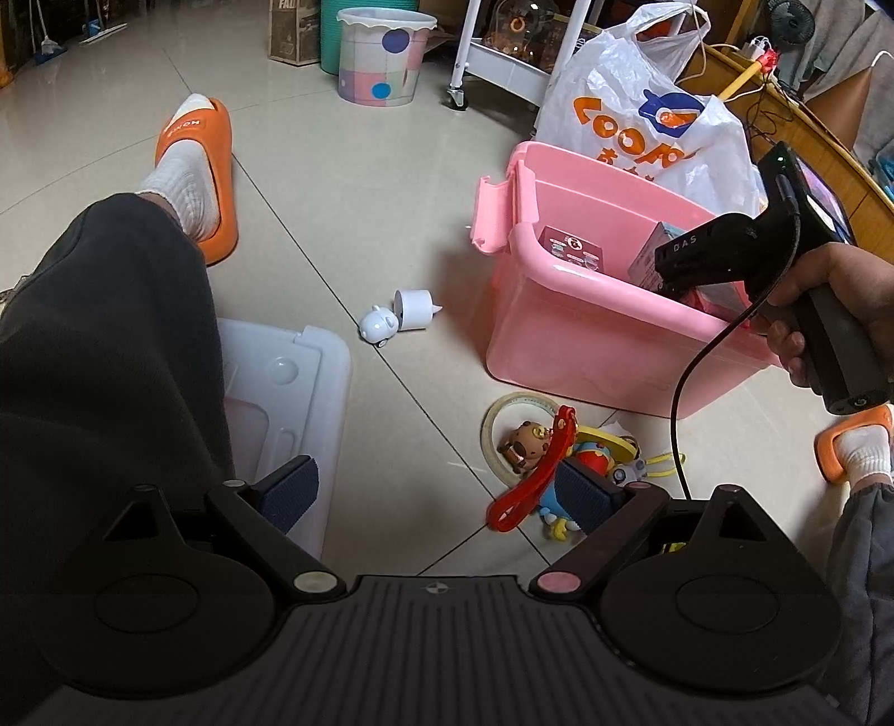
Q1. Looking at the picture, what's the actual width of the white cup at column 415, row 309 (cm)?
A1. About 4.1 centimeters

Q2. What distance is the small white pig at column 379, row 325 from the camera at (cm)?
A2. About 35.6 centimeters

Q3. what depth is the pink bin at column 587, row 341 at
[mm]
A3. About 295 millimeters

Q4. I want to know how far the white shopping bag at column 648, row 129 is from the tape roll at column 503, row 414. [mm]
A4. About 388 millimeters

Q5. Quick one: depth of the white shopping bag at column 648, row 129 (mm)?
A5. About 400 millimeters

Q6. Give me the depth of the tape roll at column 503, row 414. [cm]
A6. About 35.2 centimeters

